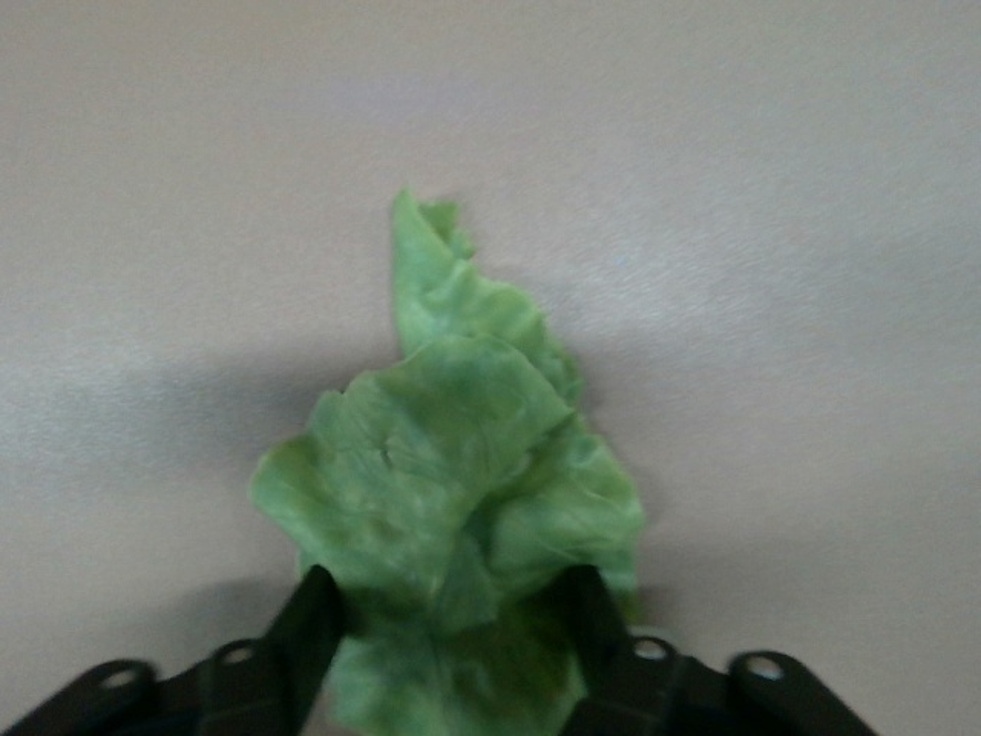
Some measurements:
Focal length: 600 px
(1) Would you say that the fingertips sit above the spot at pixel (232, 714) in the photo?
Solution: yes
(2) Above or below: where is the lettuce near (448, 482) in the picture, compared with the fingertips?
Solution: above
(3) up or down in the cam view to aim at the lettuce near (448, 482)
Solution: up
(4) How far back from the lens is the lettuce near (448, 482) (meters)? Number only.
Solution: 0.133
